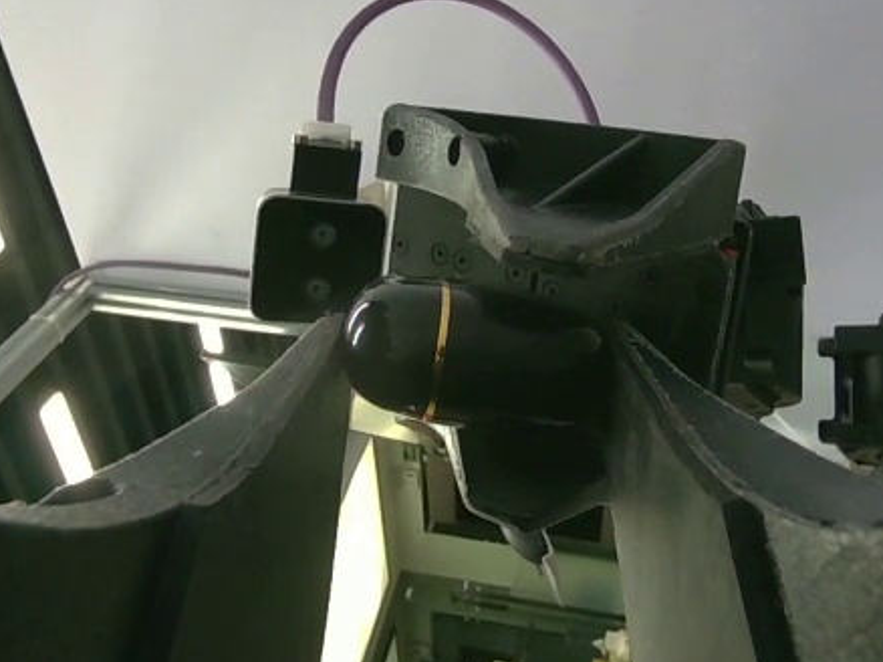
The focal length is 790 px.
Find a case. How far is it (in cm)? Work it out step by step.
Location: (454, 350)
Edge pixels: (462, 425), (485, 290)
Apparent size = √((485 - 462)² + (425 - 290)²) = 137 px
Actual size ≈ 2.2 cm
Depth = focal length · actual size / apparent size = 790 · 2.2 / 137 = 12.7 cm
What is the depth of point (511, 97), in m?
0.728
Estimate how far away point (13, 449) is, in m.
2.600
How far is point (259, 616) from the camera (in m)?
0.078
